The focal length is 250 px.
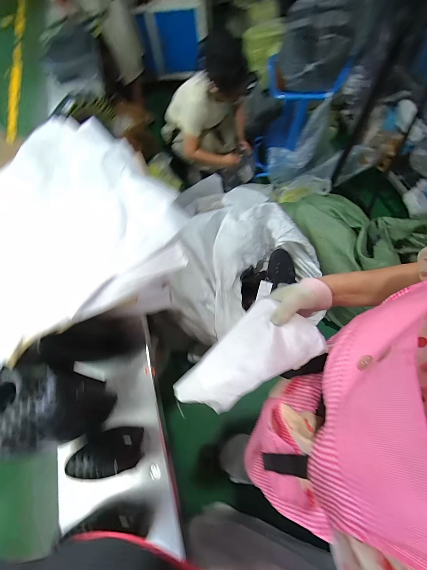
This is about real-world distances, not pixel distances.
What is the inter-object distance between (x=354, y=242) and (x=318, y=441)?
3.372 ft

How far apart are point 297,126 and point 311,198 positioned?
1.605 ft

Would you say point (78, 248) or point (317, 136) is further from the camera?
point (317, 136)

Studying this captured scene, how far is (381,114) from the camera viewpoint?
132.8 cm

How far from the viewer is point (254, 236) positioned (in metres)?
1.102

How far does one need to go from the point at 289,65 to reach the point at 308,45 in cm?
8.7

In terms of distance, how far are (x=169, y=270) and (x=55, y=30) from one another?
1310mm

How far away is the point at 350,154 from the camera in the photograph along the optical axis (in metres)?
1.301

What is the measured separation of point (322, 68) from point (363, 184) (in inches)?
24.76

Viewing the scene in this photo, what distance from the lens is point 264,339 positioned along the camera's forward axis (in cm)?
36.4

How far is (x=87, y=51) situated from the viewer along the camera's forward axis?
1.153 metres

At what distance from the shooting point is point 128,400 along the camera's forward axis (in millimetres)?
608

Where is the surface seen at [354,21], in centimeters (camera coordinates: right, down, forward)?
(52.1, -97.5, 95.9)

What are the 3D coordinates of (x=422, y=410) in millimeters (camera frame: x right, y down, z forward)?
(147, 88, 177)

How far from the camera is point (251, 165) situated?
1708 mm

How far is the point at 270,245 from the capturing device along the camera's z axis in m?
1.169

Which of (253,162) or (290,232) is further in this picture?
(253,162)

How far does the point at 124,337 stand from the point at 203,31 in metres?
2.303

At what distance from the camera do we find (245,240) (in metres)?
1.084

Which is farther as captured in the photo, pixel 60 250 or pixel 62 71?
pixel 62 71

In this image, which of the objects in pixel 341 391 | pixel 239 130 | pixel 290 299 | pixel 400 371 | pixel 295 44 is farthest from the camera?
pixel 239 130

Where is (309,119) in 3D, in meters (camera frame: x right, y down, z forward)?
(0.490, -0.843, 1.309)

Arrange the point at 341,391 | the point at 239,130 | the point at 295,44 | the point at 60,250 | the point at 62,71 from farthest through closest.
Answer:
the point at 239,130
the point at 62,71
the point at 295,44
the point at 60,250
the point at 341,391
